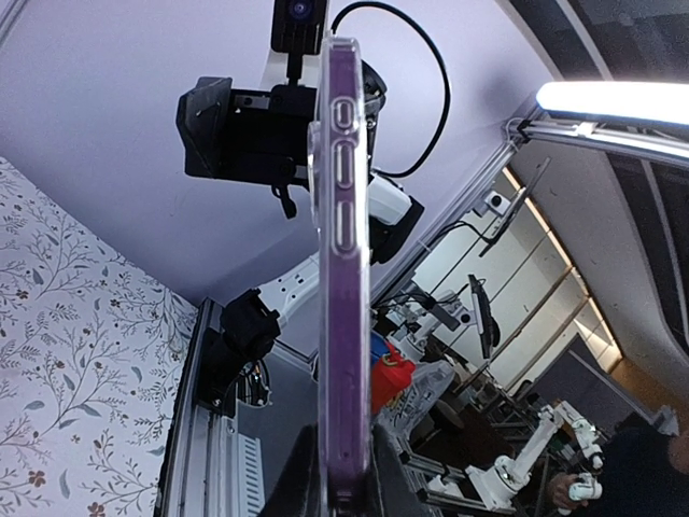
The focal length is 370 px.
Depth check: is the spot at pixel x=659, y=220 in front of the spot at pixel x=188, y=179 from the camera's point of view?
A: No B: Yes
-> A: No
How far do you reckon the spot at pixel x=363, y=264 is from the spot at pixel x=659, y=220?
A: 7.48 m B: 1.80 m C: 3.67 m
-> C: 3.67 m
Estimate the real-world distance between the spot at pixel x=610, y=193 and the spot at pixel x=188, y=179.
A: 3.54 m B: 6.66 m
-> A: 3.54 m
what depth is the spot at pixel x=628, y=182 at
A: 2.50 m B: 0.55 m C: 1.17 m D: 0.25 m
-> A: 2.50 m
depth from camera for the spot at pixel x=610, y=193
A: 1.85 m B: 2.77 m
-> B: 2.77 m
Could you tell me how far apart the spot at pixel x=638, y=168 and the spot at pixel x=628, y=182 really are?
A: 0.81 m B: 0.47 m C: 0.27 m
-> C: 0.27 m
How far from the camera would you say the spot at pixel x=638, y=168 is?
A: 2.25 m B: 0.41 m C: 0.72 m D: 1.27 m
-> A: 2.25 m
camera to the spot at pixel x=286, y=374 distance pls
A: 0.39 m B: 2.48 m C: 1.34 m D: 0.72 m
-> D: 0.72 m
